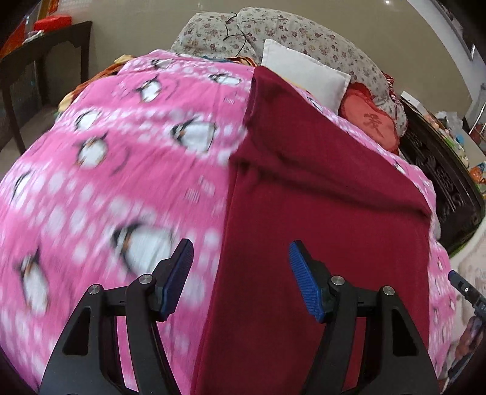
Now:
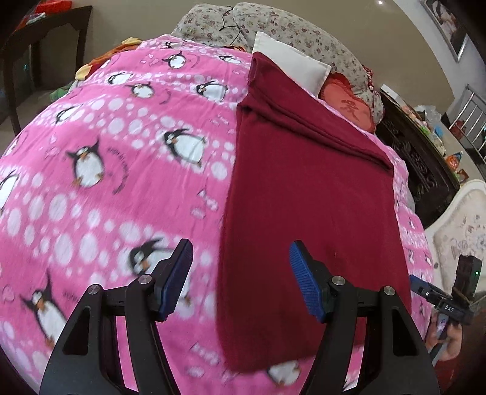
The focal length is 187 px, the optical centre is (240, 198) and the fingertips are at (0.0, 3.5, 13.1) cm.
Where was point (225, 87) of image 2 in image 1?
[213, 127]
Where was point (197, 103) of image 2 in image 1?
[168, 160]
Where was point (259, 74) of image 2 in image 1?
[262, 104]
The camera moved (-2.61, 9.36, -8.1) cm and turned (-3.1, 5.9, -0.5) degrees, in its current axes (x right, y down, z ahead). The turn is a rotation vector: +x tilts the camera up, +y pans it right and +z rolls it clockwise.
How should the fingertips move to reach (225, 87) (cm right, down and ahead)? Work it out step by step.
In image 1: (213, 127)
Lens distortion: noticeable, but triangulation still works here
Without the rotation = (213, 127) rotated by (3.1, -5.9, 0.5) degrees = (193, 113)
Parallax in x = 193 − 225 = -32 px
Pixels from centre = 193 − 240 = -47 px
Depth = (focal length × move right − pixels from centre × move ahead) / parallax = (187 × (-2.61) − (-47) × (-8.1)) / (-32) = (-488.07 − 380.7) / (-32) = -868.77 / (-32) = 27.1 cm
Right of the camera ≈ -2.5 cm
Down from the camera ≈ -18.3 cm
From the fingertips = (right, down, depth) − fingertips = (-2.5, -18.3, 27.1) − (0.0, 3.5, 13.1) = (-2.5, -21.8, 14.0) cm
Is that point where the fingertips would close? no
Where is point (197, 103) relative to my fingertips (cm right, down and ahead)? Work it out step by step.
In image 1: (168, 160)
Lens distortion: noticeable, but triangulation still works here
Without the rotation = (168, 160) rotated by (3.1, -5.9, 0.5) degrees = (144, 147)
Parallax in x = 144 − 197 = -53 px
Pixels from centre = 144 − 240 = -96 px
Depth = (focal length × move right − pixels from centre × move ahead) / parallax = (187 × (-2.61) − (-96) × (-8.1)) / (-53) = (-488.07 − 777.6) / (-53) = -1265.67 / (-53) = 23.9 cm
Right of the camera ≈ -6.2 cm
Down from the camera ≈ -13.6 cm
From the fingertips = (right, down, depth) − fingertips = (-6.2, -13.6, 23.9) − (0.0, 3.5, 13.1) = (-6.2, -17.1, 10.8) cm
Is that point where the fingertips would close? no
